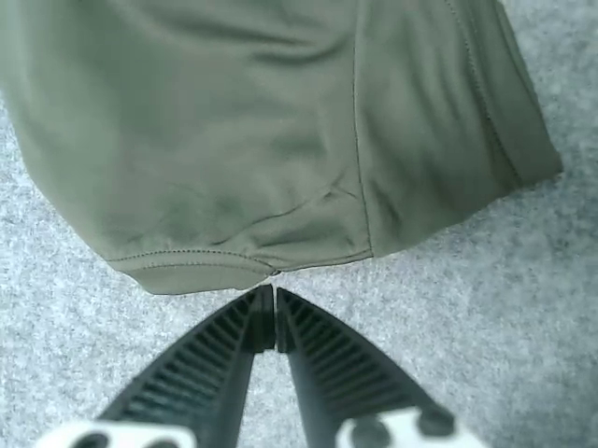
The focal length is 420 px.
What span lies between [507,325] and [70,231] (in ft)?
0.790

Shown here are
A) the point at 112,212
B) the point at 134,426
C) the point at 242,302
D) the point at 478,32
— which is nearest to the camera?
the point at 134,426

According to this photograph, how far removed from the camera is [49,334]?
259 mm

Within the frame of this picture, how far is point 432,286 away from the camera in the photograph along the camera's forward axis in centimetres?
20.3

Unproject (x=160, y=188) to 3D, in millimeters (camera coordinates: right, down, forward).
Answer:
(-70, -19, 215)

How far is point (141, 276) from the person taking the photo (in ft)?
0.701

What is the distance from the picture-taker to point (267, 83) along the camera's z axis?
0.213 metres

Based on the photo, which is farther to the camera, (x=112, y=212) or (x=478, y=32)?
(x=112, y=212)

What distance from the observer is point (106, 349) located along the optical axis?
250mm

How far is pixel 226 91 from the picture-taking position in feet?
0.716

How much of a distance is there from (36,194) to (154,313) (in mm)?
102

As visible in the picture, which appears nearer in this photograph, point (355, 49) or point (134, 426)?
point (134, 426)

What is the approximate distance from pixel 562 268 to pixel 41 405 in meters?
0.303

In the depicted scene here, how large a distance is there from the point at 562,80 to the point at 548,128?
0.021 m

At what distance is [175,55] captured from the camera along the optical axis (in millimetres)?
224

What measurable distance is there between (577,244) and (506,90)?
7.6cm

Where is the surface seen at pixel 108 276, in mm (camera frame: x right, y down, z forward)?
(-109, 30, 246)

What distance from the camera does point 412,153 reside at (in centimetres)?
19.7

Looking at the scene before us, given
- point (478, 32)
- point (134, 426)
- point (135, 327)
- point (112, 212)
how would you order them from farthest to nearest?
point (135, 327) > point (112, 212) > point (478, 32) > point (134, 426)

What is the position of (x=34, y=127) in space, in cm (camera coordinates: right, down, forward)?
(-13.5, -5.0, 21.7)

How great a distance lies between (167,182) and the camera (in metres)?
0.215

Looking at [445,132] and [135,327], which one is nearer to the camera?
[445,132]
